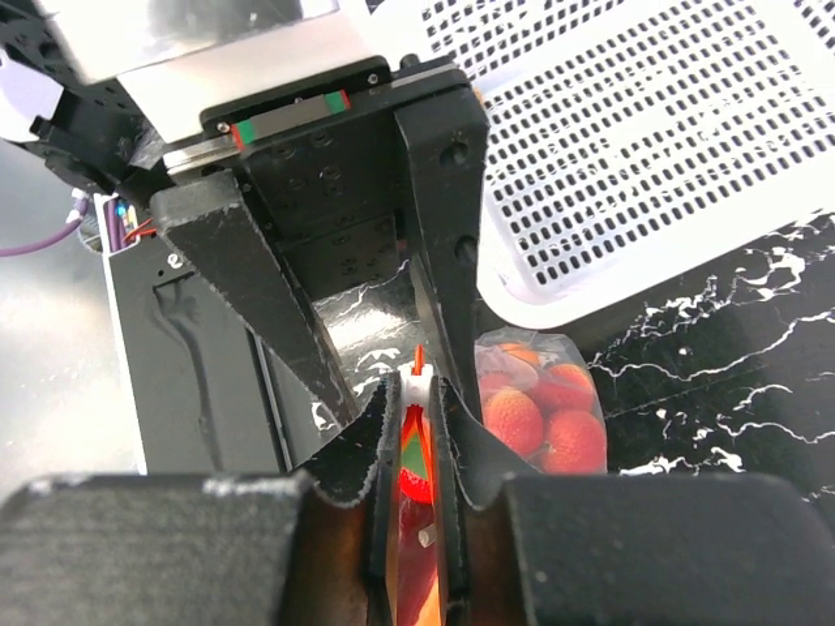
Is the gripper going to be short of the white lattice basket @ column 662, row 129 even after moving 20 centimeters in the direction it points? Answer yes or no. Yes.
Side offset from my fingertips to the white lattice basket? 19.5 centimeters right, more or less.
